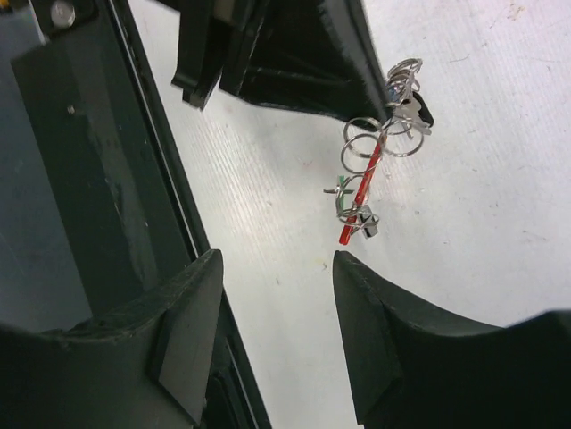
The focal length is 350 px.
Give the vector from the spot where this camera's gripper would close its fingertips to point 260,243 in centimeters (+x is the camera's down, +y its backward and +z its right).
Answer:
(1.2, -21.0, -2.1)

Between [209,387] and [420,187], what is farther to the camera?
[209,387]

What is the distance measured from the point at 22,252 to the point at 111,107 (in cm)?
20.0

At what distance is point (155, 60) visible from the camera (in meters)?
0.379

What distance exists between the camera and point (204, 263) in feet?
0.406

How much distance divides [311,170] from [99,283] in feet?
0.874

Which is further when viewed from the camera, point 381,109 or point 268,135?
point 268,135

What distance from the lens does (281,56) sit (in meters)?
0.155

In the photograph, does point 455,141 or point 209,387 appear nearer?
point 455,141

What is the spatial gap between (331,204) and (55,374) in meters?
0.312

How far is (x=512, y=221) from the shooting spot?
0.318 metres

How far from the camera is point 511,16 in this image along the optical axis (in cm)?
31.6

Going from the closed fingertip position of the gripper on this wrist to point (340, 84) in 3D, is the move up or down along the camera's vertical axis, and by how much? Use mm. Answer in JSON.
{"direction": "up", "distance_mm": 78}

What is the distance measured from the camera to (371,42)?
15.9cm

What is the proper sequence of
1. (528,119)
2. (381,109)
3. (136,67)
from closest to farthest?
(381,109) → (528,119) → (136,67)

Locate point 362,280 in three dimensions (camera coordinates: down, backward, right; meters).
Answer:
(0.020, -0.105, 0.024)

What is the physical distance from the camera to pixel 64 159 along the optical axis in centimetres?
39.5

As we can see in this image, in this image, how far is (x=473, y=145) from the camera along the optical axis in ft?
1.059

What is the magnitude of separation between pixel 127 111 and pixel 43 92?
0.359ft

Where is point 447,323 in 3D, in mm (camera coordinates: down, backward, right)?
(22, -71, 33)

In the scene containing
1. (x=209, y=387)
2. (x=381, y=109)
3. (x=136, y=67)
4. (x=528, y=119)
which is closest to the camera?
(x=381, y=109)

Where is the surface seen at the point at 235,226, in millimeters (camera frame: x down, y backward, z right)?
(14, -364, -50)

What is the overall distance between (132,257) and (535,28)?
45.3 cm

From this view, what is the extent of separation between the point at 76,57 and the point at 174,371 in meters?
0.429

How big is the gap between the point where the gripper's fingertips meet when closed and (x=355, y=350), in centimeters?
5.4

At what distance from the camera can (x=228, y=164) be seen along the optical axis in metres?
0.364

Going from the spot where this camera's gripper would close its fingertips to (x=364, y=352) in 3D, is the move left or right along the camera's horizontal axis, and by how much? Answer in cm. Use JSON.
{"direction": "right", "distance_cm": 2.5}
